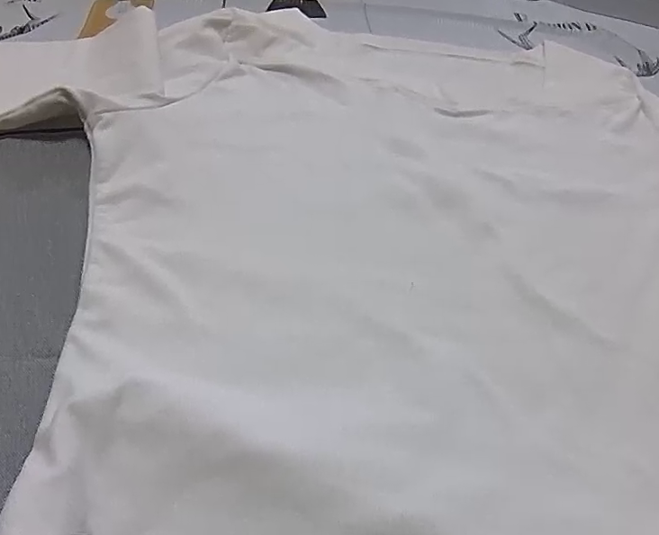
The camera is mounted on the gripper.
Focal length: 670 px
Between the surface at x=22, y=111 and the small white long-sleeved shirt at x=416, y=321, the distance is 317 mm.
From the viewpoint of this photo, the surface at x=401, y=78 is 535 mm away.
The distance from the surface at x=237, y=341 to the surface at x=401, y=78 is 305 mm.
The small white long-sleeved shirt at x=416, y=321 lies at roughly 342 mm from the camera.
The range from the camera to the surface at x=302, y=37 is 570 mm.
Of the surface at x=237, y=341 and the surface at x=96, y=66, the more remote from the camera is the surface at x=96, y=66.
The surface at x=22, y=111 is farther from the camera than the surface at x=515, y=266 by 58 mm.
